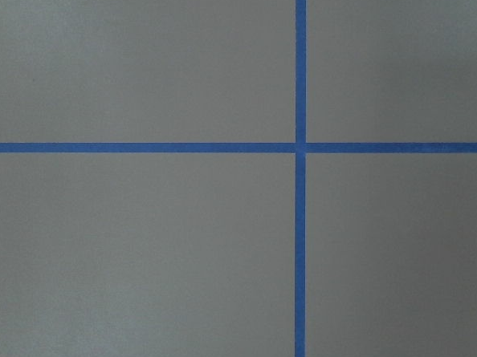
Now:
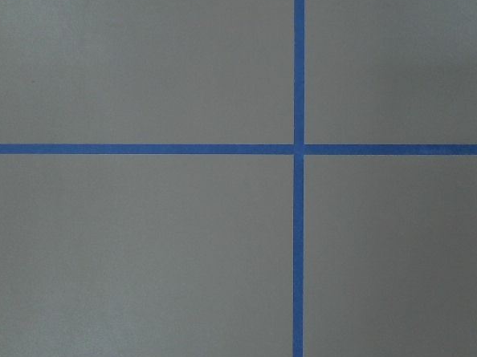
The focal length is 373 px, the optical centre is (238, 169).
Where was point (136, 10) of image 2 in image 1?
[137, 8]
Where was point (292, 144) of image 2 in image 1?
[294, 142]
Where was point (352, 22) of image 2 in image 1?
[354, 19]
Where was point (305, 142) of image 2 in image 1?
[307, 140]
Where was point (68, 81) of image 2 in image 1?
[69, 80]
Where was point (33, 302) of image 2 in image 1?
[34, 301]
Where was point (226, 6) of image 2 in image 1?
[227, 4]
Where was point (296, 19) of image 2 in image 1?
[298, 17]
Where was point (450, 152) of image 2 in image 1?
[453, 150]
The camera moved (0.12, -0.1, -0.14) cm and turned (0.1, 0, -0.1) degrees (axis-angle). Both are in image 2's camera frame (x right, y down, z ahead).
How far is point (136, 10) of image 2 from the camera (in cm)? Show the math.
Same point in image 1: (137, 8)
Lens distortion: small
Corrected for the turn = (137, 8) rotated by (-0.1, 0, 0.1) degrees = (137, 9)
Shift in x = 137 - 136 = 1 px, too small to triangulate
Estimated depth ~ 36.7 cm
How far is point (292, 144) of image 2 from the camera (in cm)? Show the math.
Same point in image 1: (294, 142)
Lens distortion: small
Corrected for the turn = (294, 142) rotated by (-0.1, 0, 0.1) degrees = (294, 143)
Shift in x = 294 - 292 = 2 px, too small to triangulate
Estimated depth ~ 36.1 cm
